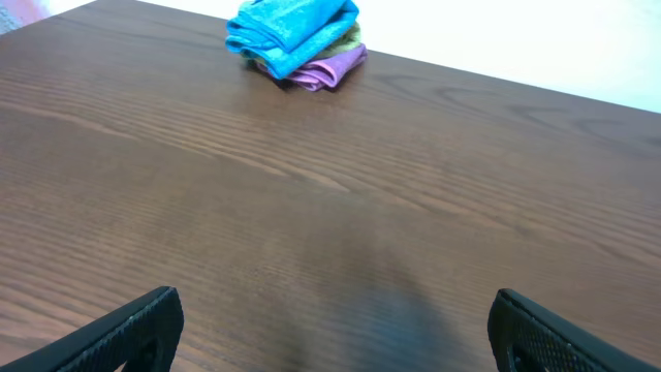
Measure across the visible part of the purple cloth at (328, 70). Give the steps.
Real size ~ 3.6 cm
Edge pixels: (325, 59), (334, 87)
Size in pixels = sqrt((334 - 325)**2 + (87 - 59)**2) = 29 px
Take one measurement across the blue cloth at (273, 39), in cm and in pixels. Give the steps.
Real size ~ 13.7 cm
Edge pixels: (226, 39), (335, 39)
Size in pixels = 335 - 226 = 109 px
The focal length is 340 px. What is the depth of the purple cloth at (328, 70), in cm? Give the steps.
Depth = focal length * real size / size in pixels = 340 * 3.6 / 29 = 42.2 cm
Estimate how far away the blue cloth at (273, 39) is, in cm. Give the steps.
Depth = focal length * real size / size in pixels = 340 * 13.7 / 109 = 42.7 cm
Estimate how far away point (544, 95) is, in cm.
53.6
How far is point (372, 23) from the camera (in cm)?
57.2
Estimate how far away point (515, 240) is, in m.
0.31
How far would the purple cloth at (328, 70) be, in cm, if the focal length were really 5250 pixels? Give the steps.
Depth = focal length * real size / size in pixels = 5250 * 3.6 / 29 = 651.7 cm
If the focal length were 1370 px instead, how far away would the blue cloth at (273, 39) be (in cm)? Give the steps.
Depth = focal length * real size / size in pixels = 1370 * 13.7 / 109 = 172.2 cm
